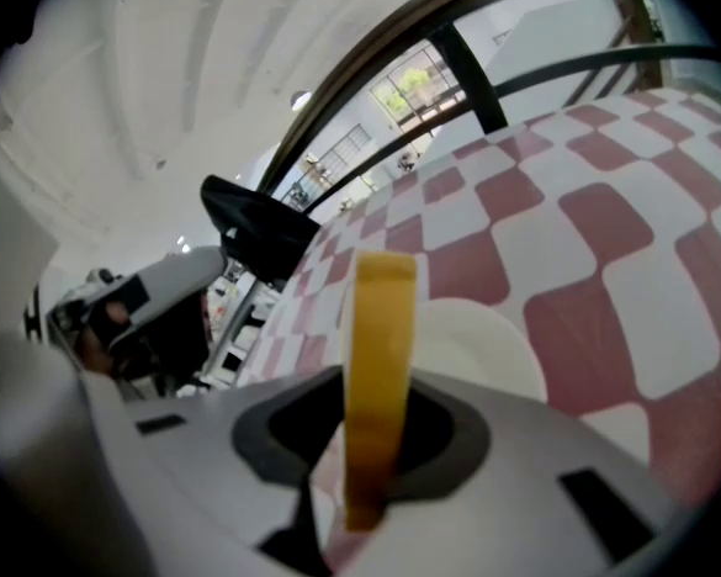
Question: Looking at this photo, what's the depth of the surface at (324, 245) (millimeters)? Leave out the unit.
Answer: 463

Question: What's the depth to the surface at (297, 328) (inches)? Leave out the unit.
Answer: 12.9

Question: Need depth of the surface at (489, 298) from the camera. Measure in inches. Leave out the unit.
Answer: 5.1

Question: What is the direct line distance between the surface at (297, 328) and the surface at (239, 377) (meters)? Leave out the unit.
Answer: 0.275

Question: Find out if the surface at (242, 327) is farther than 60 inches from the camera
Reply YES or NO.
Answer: NO.

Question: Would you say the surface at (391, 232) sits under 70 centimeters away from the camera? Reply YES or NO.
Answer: YES.

